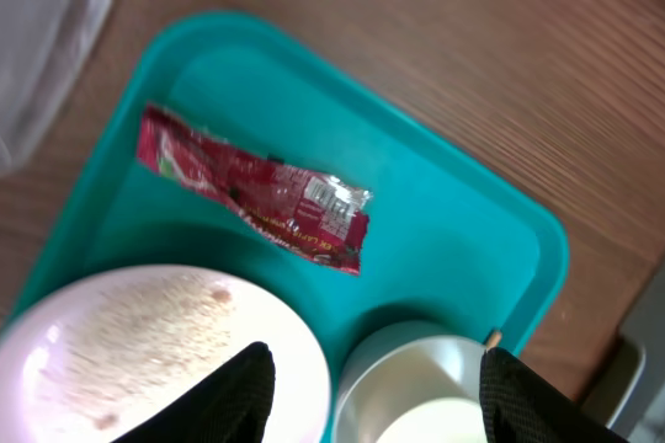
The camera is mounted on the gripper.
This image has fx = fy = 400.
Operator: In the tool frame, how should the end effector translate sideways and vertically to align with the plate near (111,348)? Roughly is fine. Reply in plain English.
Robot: It's 154 mm to the left and 92 mm down.
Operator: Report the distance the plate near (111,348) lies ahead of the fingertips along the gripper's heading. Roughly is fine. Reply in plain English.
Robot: That'd be 101 mm.
